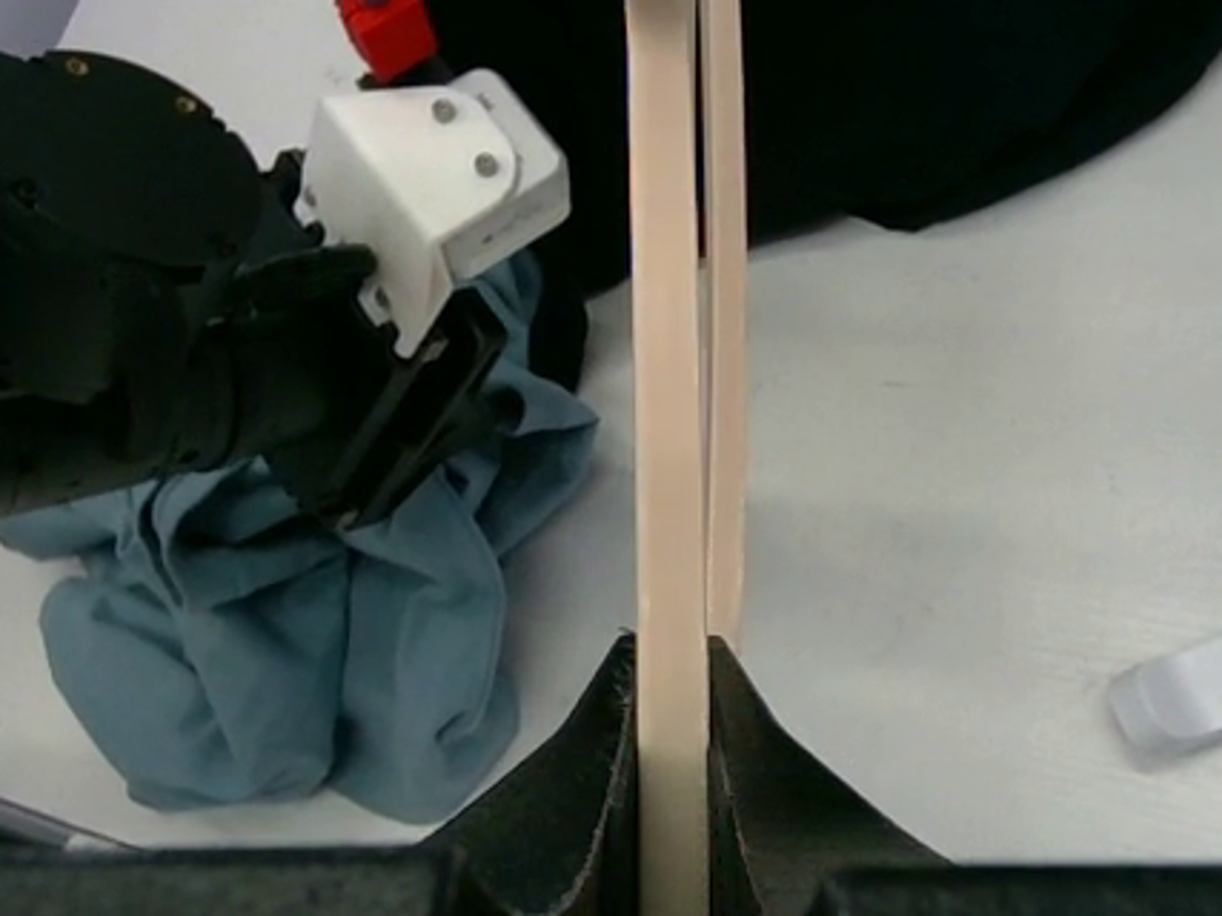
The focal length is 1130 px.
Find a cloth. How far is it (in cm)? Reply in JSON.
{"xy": [247, 651], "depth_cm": 46.2}
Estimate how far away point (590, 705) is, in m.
0.120
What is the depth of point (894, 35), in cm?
45.6
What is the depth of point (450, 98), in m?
0.295
